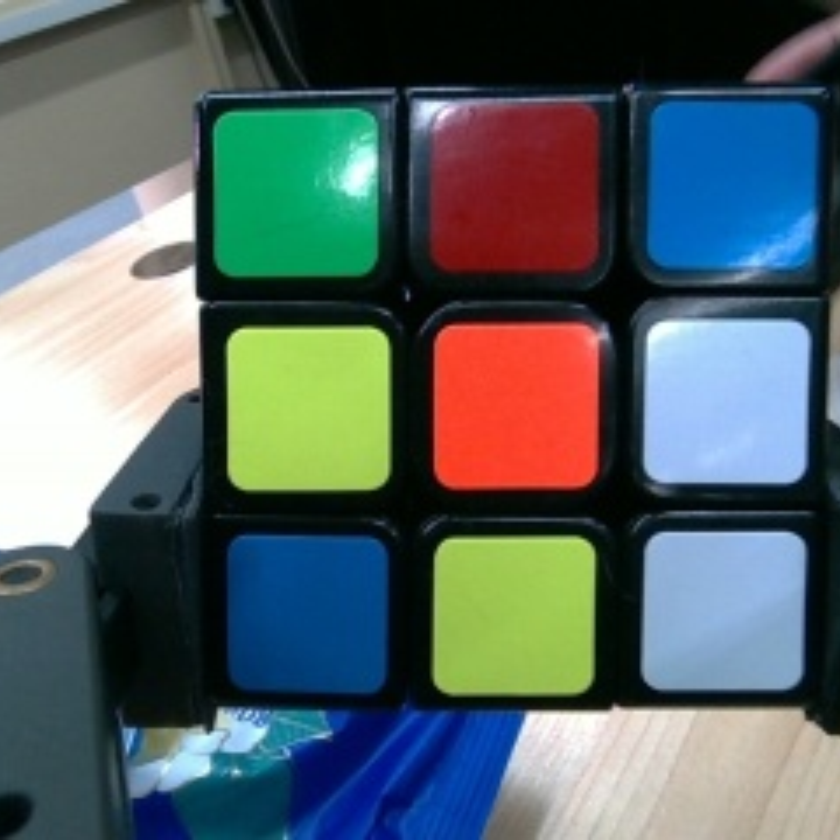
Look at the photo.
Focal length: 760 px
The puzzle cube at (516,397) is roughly 6.4 cm across.
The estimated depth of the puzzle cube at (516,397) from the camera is 7.8 cm.
